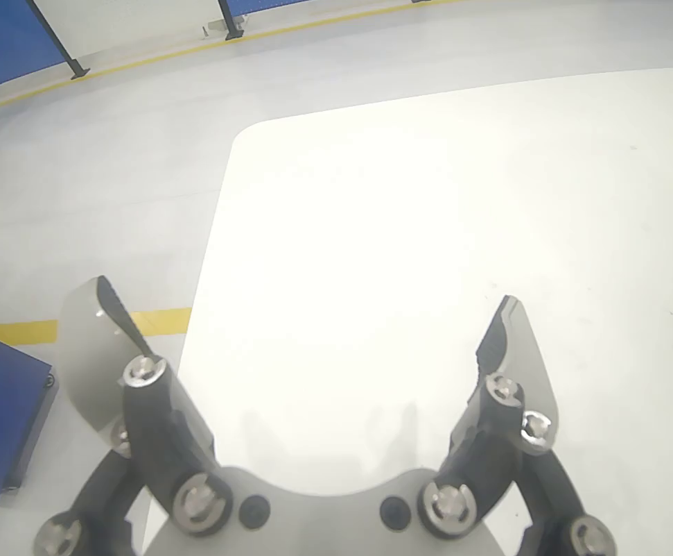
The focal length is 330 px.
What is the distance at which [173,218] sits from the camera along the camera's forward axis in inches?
59.58

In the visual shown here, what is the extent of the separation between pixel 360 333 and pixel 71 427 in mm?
1256

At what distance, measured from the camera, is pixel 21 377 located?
0.928 meters

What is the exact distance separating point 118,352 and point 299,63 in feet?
8.425

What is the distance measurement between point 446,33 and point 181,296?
2.307m

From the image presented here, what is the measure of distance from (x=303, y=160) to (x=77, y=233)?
1646 millimetres

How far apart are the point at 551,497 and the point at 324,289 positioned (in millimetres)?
273

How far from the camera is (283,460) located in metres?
0.250

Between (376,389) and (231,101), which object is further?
(231,101)

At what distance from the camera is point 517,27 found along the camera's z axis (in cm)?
207.7

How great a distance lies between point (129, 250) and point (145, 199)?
1.075 ft

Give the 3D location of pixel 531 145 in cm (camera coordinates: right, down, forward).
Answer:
(24.5, -16.7, 41.6)

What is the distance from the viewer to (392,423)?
0.836 feet

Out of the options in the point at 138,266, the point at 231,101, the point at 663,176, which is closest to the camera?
the point at 663,176

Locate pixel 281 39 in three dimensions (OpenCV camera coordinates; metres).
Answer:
(-0.414, -1.805, 2.465)

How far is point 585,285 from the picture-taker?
298mm

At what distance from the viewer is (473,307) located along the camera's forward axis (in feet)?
0.989

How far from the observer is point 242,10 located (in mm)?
2461

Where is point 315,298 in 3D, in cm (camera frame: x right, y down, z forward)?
(-2.1, 2.1, 33.0)

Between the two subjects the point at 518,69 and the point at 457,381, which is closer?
the point at 457,381

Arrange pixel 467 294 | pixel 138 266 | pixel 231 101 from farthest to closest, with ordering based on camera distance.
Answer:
1. pixel 231 101
2. pixel 138 266
3. pixel 467 294

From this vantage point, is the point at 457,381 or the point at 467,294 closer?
the point at 457,381

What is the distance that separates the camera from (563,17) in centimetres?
209.0
